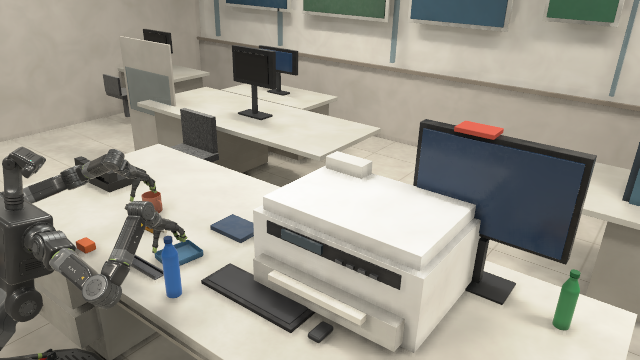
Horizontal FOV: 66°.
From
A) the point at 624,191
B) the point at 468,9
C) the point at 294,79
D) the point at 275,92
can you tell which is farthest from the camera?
the point at 294,79

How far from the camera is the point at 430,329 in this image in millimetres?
1854

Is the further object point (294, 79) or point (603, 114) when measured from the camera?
point (294, 79)

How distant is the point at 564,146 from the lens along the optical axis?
16.044 feet

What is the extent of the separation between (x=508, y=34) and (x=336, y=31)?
82.33 inches

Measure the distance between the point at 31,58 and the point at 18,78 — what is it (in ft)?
0.906

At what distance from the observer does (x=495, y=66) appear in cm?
509.8

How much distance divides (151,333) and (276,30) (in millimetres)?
4828

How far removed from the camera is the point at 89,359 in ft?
7.759

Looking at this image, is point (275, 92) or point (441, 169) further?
point (275, 92)

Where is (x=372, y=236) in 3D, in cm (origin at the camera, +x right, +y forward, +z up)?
(18.7, 176.6, -20.1)

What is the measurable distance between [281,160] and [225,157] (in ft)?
2.631

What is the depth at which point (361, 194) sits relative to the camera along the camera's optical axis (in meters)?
2.080

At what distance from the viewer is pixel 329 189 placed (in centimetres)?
211.8

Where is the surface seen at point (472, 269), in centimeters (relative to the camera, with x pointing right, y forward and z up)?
(65.3, 212.3, -38.3)

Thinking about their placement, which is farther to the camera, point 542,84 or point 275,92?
point 275,92

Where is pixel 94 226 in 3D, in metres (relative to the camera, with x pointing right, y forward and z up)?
(-1.156, 2.541, -0.238)

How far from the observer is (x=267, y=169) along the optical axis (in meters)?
5.169

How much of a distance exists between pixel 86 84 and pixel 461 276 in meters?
5.865

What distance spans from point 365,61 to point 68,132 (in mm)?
3740

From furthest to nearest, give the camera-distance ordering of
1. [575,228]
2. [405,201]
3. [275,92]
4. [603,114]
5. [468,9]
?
[275,92] → [468,9] → [603,114] → [405,201] → [575,228]

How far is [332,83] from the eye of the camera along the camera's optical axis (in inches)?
249.84

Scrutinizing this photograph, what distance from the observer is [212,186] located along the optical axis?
301.4cm
